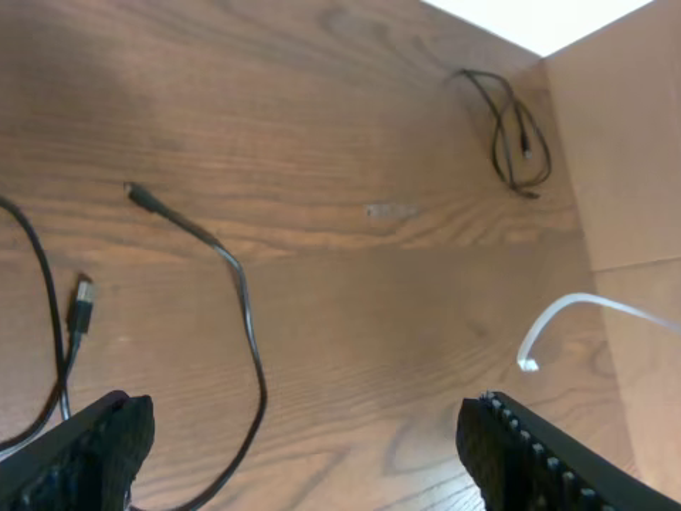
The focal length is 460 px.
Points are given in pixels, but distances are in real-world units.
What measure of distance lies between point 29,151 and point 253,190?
0.17 meters

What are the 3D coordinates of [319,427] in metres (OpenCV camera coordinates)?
(-0.019, 0.151, 0.404)

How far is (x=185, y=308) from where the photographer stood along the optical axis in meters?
0.34

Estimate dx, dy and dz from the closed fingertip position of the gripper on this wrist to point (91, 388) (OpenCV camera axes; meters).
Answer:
(-0.157, 0.054, 0.198)

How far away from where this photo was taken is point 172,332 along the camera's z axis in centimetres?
33.5

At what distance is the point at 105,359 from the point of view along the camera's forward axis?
0.30m

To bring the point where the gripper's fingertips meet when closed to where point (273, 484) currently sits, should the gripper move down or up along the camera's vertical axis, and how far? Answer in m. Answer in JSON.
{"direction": "down", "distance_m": 0.150}

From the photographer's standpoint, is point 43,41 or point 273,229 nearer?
point 43,41

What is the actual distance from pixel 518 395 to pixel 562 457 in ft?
1.97

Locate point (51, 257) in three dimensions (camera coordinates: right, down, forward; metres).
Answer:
(-0.191, 0.001, 0.291)

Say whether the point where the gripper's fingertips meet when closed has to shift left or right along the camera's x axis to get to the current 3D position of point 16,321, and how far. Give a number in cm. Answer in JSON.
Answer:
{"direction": "left", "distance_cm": 19.4}

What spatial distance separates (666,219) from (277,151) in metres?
0.67

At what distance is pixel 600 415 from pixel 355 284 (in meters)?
0.54

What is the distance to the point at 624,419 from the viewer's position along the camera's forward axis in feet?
2.66

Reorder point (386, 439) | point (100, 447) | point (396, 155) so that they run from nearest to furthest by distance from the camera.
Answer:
point (100, 447), point (386, 439), point (396, 155)

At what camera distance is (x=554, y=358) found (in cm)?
69.4

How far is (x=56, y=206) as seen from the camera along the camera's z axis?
29.8cm

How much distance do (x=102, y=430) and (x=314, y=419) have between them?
342mm

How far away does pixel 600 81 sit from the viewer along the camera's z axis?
82.6cm

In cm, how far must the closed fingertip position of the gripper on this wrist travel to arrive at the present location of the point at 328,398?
33.6

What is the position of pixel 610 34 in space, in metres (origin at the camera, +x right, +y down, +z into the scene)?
(0.459, -0.376, 0.813)

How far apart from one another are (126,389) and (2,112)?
0.20m

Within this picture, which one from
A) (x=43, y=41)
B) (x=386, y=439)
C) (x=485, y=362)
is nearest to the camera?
(x=43, y=41)

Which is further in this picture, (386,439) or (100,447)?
(386,439)

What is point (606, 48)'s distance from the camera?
81.7cm

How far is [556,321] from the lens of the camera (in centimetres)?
71.8
